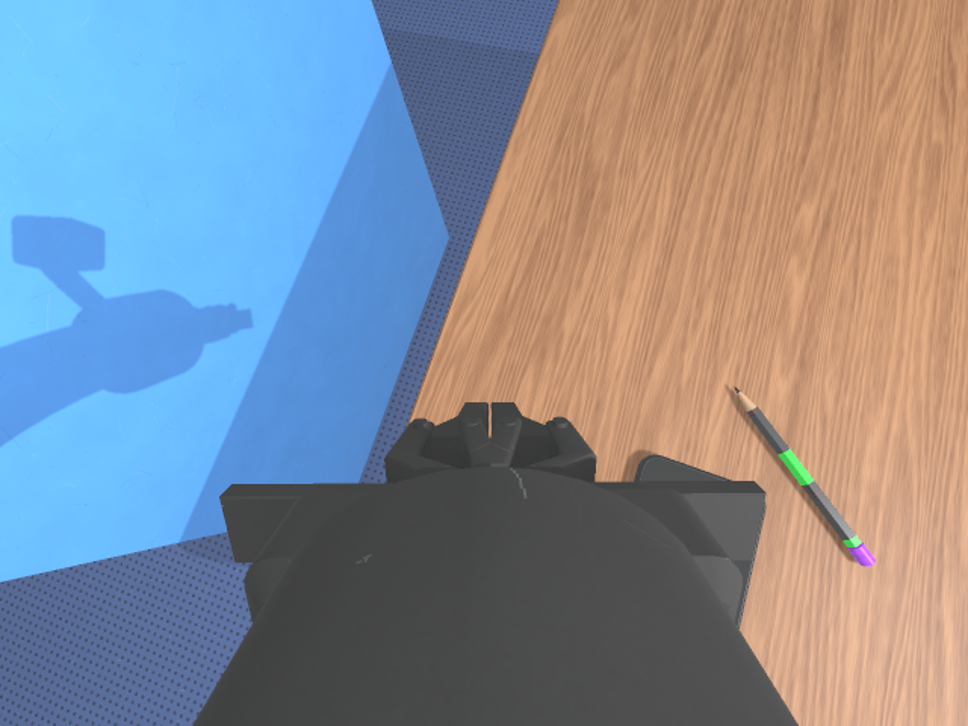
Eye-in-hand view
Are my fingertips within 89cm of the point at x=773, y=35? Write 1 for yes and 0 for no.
1
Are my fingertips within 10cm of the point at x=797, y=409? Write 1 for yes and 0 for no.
0
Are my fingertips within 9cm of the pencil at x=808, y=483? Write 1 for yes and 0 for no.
0
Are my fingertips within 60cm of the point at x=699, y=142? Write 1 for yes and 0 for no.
1
